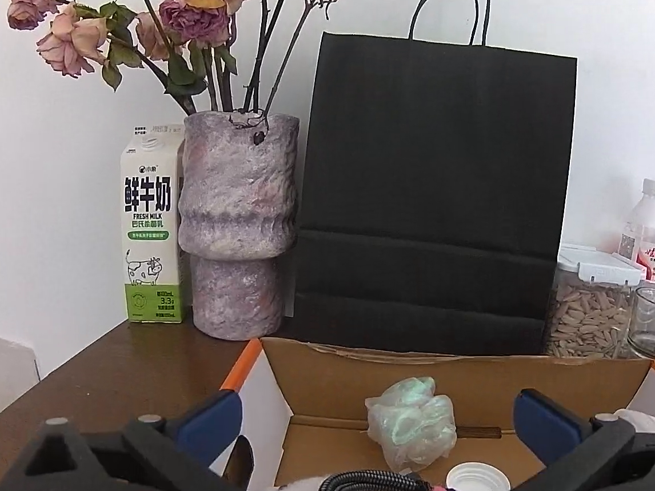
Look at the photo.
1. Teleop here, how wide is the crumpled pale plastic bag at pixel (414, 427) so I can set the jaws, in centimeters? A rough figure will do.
That'd be about 6 centimetres.
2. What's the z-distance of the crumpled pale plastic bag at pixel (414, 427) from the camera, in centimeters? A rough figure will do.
26 centimetres, roughly.
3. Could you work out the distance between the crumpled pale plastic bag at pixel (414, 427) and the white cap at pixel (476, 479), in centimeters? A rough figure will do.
approx 5 centimetres
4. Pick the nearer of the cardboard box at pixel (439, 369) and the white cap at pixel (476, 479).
That would be the white cap.
